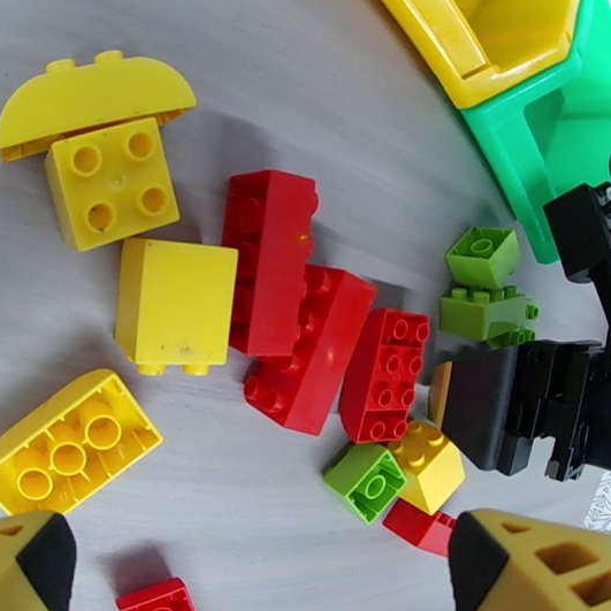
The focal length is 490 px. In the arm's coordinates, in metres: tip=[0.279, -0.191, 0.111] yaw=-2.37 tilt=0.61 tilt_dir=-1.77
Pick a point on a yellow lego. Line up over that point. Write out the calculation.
Yellow lego: pixel (89, 432)
Going straight down, the gripper lands at: (130, 424)
Gap right in the picture ≈ -0.015 m
Gap up in the picture ≈ -0.001 m
Picture right, in the arm's axes = (cos(yaw), sin(yaw)) = (cos(-2.37), sin(-2.37)) = (-0.717, -0.697)
Picture up, in the arm's axes = (-sin(yaw), cos(yaw)) = (0.697, -0.717)
Move = gap right × picture right + gap up × picture up = -0.015 × (-0.717, -0.697) + (-0.001) × (0.697, -0.717) = (0.010, 0.011) m
New position = tip + move = (0.279, -0.191) + (0.010, 0.011) = (0.289, -0.180) m
Distance to move = √(0.010² + 0.011²) = 0.015 m
Lined up already (within 0.02 m)? 0.015 < 0.02, so yes
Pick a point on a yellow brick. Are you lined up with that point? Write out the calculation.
Yellow brick: pixel (427, 456)
Going straight down, the gripper lands at: (130, 424)
Gap right in the picture ≈ 0.151 m
Gap up in the picture ≈ -0.045 m
Picture right, in the arm's axes = (cos(yaw), sin(yaw)) = (cos(-2.37), sin(-2.37)) = (-0.717, -0.697)
Picture up, in the arm's axes = (-sin(yaw), cos(yaw)) = (0.697, -0.717)
Move = gap right × picture right + gap up × picture up = 0.151 × (-0.717, -0.697) + (-0.045) × (0.697, -0.717) = (-0.140, -0.073) m
New position = tip + move = (0.279, -0.191) + (-0.140, -0.073) = (0.139, -0.264) m
Distance to move = √((-0.140)² + (-0.073)²) = 0.158 m
Lined up (within 0.02 m)? 0.158 ≥ 0.02, so no
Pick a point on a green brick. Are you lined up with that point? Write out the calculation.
Green brick: pixel (367, 478)
Going straight down, the gripper lands at: (130, 424)
Gap right in the picture ≈ 0.116 m
Gap up in the picture ≈ -0.051 m
Picture right, in the arm's axes = (cos(yaw), sin(yaw)) = (cos(-2.37), sin(-2.37)) = (-0.717, -0.697)
Picture up, in the arm's axes = (-sin(yaw), cos(yaw)) = (0.697, -0.717)
Move = gap right × picture right + gap up × picture up = 0.116 × (-0.717, -0.697) + (-0.051) × (0.697, -0.717) = (-0.119, -0.044) m
New position = tip + move = (0.279, -0.191) + (-0.119, -0.044) = (0.160, -0.235) m
Distance to move = √((-0.119)² + (-0.044)²) = 0.127 m
Lined up (within 0.02 m)? 0.127 ≥ 0.02, so no
